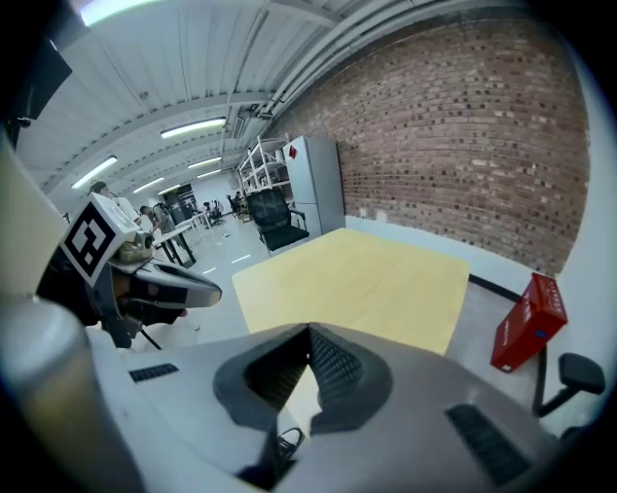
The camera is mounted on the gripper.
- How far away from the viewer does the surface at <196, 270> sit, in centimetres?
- approx. 221.3 cm
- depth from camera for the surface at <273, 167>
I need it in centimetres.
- approx. 297.7 cm
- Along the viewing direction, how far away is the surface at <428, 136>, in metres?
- approx. 0.900 m
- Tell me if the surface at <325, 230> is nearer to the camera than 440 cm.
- yes
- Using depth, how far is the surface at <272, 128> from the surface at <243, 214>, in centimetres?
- approx. 287.1 cm
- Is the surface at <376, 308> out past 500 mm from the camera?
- no
